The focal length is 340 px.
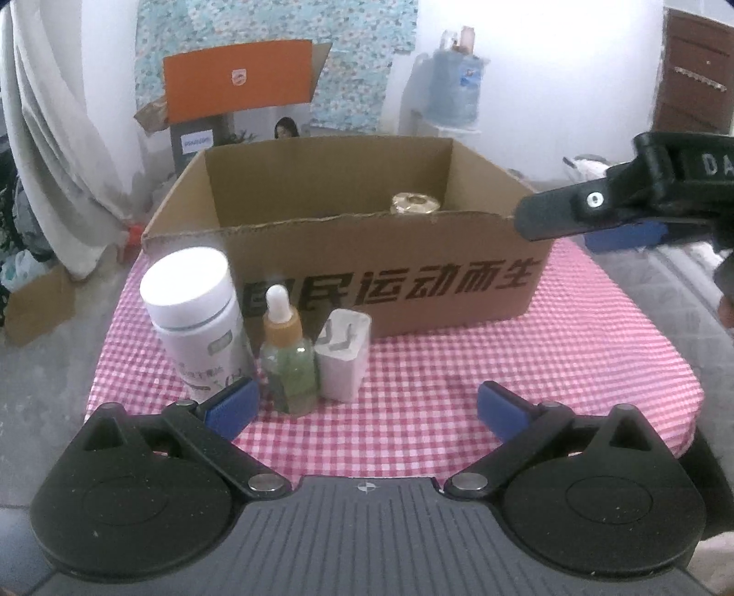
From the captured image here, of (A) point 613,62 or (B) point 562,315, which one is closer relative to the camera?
(B) point 562,315

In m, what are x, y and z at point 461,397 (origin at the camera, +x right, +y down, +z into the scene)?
(0.067, 0.069, 0.238)

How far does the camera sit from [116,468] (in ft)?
0.179

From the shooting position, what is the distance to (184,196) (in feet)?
0.846

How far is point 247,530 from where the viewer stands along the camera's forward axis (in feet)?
0.155

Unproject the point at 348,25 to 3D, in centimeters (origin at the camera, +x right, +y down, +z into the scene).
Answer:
(-9.1, -130.1, 122.8)

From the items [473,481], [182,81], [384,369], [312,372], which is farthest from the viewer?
[182,81]

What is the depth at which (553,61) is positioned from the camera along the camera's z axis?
58.76 inches

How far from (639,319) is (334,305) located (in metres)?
0.351

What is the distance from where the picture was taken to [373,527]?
0.050 metres

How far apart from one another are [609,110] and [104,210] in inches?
119.71

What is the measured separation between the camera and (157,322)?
0.152 metres

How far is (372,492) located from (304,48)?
1.054 meters

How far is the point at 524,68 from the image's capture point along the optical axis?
4.972ft

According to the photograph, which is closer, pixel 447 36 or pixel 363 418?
pixel 363 418

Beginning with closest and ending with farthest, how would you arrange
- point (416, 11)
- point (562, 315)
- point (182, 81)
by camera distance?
point (562, 315) → point (182, 81) → point (416, 11)

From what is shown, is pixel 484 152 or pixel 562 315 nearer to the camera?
pixel 562 315

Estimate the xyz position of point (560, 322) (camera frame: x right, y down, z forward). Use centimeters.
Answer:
(19.1, 1.9, 30.5)

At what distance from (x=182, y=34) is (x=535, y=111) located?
199.5 cm

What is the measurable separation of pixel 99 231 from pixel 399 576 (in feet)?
4.544

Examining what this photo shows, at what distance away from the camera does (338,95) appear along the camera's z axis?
4.797 ft

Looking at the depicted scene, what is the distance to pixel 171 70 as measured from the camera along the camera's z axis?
0.654m

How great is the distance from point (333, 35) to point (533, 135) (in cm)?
135.1
